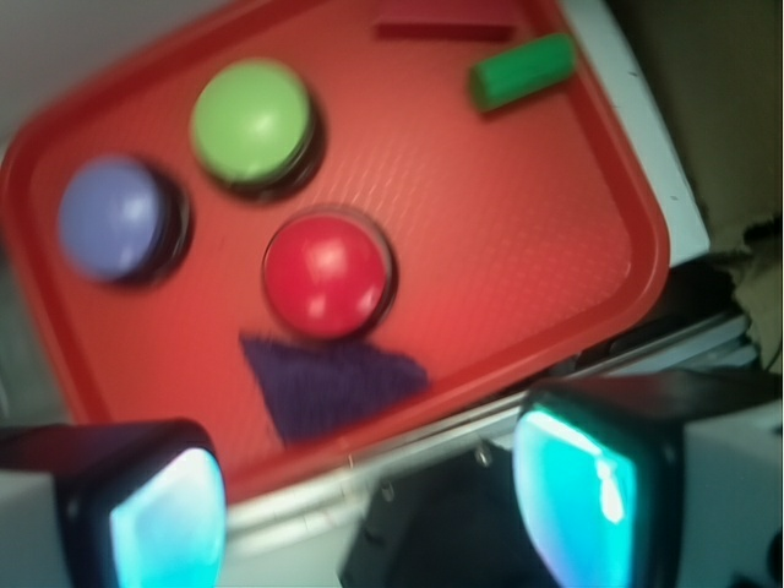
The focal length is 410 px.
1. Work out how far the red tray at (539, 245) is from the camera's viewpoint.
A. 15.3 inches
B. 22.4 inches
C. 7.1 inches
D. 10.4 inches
D
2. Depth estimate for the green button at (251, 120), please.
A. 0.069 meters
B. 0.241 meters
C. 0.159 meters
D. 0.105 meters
B
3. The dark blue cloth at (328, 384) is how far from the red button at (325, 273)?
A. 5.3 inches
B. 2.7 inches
B
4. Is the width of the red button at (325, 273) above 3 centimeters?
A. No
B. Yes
B
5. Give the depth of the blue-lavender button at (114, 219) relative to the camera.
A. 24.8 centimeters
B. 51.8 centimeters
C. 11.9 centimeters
A
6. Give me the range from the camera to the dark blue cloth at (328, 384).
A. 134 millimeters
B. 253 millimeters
B
